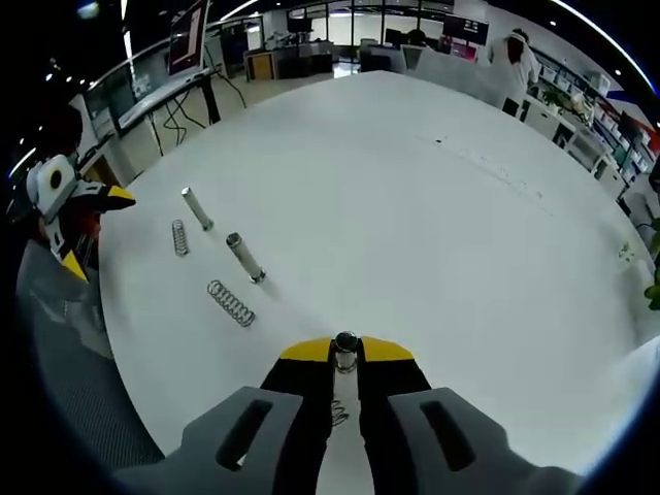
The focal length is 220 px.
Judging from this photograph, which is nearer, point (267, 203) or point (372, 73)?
point (267, 203)

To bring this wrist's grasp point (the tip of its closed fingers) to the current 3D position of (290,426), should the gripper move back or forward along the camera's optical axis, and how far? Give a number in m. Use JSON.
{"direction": "back", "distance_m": 0.083}

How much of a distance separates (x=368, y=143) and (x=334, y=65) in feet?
16.646

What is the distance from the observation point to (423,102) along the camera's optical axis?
484 millimetres

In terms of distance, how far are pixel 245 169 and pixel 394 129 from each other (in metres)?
0.274

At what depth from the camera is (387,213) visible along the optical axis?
23.0cm

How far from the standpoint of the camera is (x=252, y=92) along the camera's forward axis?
3.001 m

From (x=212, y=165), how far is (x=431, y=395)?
0.402 m

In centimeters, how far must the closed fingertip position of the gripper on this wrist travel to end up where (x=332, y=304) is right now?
5.1

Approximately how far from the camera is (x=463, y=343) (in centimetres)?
14.6

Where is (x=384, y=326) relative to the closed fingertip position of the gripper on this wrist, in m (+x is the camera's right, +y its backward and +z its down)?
(0.032, -0.036, 0.002)

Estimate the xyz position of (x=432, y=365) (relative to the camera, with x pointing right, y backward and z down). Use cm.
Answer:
(7.3, -13.9, 9.3)

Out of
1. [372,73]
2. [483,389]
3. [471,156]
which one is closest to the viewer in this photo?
[483,389]

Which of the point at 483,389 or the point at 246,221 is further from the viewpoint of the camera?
the point at 246,221

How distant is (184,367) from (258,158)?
304 millimetres

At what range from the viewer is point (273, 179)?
0.275 m

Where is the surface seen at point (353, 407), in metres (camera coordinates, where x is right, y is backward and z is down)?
(0.011, -0.124, 0.116)

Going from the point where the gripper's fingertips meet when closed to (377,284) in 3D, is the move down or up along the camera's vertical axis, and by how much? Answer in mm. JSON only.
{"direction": "up", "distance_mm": 28}

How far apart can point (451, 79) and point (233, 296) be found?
3.627ft

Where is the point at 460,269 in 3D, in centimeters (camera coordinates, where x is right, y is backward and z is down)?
(11.8, -18.7, 2.4)

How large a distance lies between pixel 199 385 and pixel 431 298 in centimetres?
21.5

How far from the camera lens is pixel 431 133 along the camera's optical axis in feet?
1.173

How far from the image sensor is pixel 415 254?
199mm

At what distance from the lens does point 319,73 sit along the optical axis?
12.111 ft

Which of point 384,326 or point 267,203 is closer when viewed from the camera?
point 384,326

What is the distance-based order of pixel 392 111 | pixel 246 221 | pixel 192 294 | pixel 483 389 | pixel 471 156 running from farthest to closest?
pixel 392 111, pixel 471 156, pixel 246 221, pixel 192 294, pixel 483 389

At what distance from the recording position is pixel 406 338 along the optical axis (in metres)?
0.154
